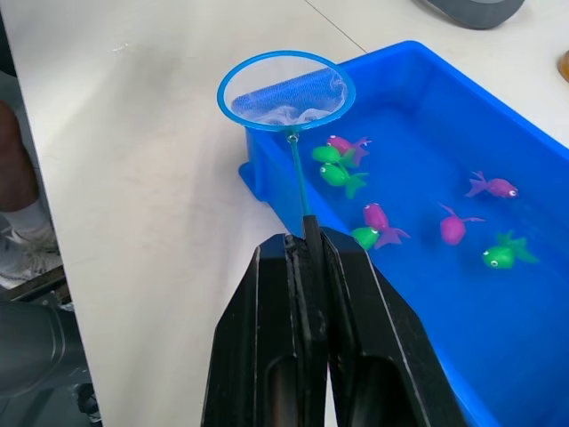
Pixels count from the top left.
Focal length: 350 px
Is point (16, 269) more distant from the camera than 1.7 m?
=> No
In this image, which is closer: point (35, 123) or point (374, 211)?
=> Point (374, 211)
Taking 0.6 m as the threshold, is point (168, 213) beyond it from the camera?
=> No
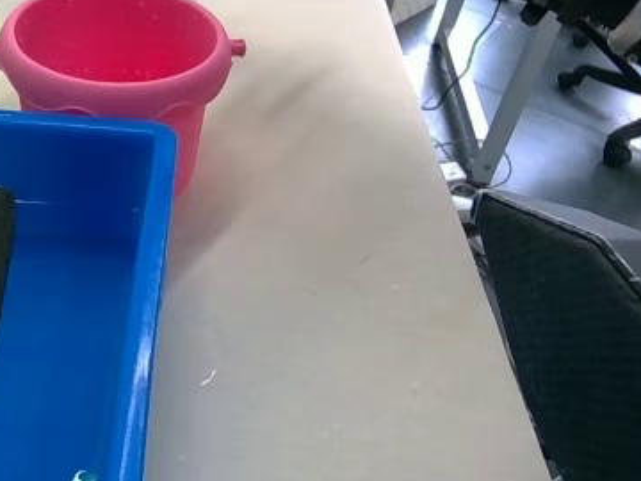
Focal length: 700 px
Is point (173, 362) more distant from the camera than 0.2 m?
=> Yes
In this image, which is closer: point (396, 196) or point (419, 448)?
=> Point (419, 448)
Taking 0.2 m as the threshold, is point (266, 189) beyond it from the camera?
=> Yes
